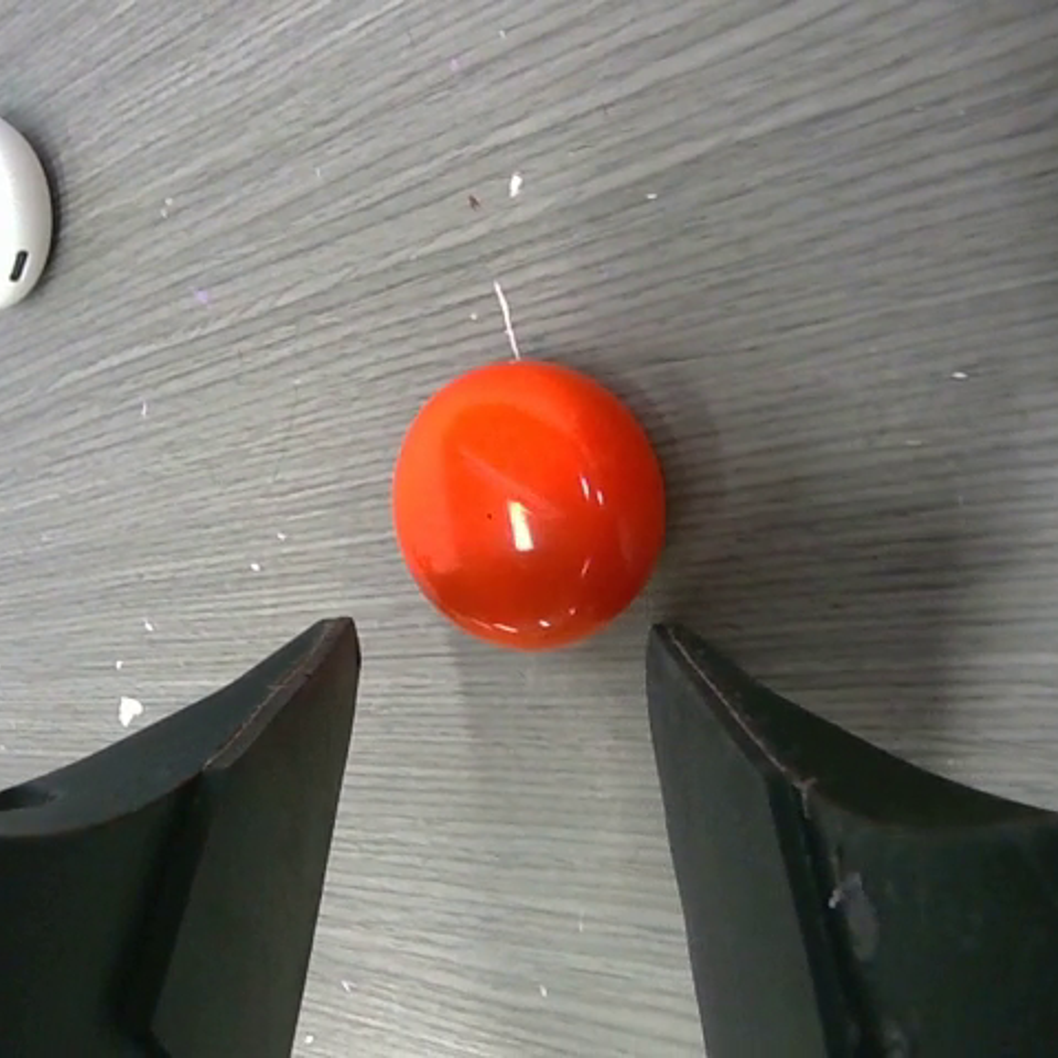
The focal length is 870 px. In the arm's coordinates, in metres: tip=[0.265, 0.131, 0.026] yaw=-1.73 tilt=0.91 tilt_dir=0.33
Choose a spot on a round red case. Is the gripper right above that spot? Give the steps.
Round red case: pixel (530, 503)
Spot straight below the gripper: (500, 642)
Offset right in the picture ≈ 0.012 m
Offset up in the picture ≈ 0.025 m
Picture right, in the arm's axes = (cos(yaw), sin(yaw)) = (cos(-1.73), sin(-1.73)) = (-0.159, -0.987)
Picture up, in the arm's axes = (-sin(yaw), cos(yaw)) = (0.987, -0.159)
Move = offset right × picture right + offset up × picture up = 0.012 × (-0.159, -0.987) + 0.025 × (0.987, -0.159) = (0.023, -0.016) m
Target = tip + move = (0.265, 0.131) + (0.023, -0.016) = (0.288, 0.115) m
Distance to move = √(0.023² + (-0.016)²) = 0.028 m
Lined up (within 0.02 m)? 0.028 ≥ 0.02, so no
